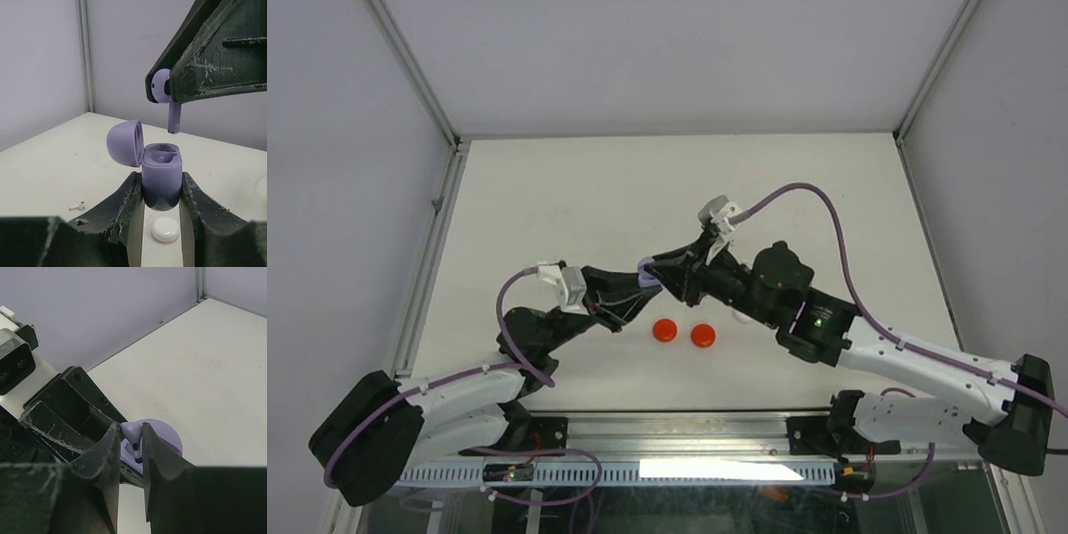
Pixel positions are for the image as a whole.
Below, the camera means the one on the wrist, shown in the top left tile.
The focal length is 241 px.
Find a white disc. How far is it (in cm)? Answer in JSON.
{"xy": [166, 231], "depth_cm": 41.0}
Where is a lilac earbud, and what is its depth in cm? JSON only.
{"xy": [163, 87], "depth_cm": 11.1}
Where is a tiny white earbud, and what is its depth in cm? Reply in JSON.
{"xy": [77, 207], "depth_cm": 46.8}
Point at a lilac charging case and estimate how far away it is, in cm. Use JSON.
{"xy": [162, 170], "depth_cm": 11.1}
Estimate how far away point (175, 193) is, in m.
0.118
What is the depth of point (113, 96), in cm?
91.1
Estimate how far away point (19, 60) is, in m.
0.652
